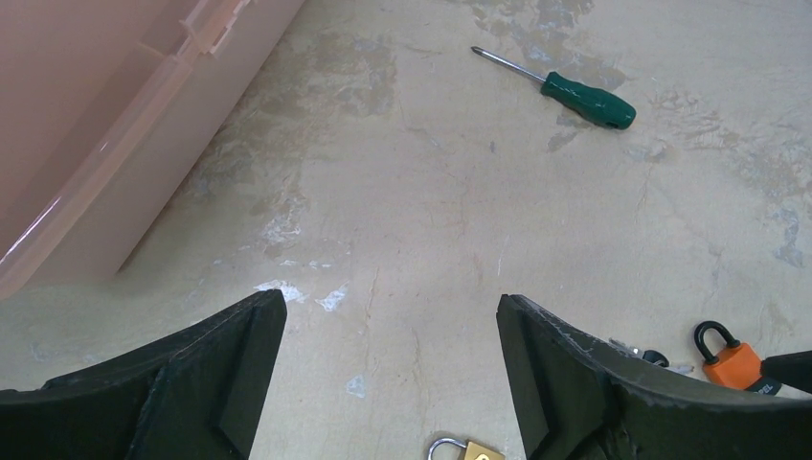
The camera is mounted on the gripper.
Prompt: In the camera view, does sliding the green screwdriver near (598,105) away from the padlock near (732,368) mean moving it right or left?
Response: Left

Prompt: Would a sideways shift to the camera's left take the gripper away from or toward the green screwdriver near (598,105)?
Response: Away from

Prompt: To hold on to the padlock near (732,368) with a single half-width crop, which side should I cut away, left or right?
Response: Left

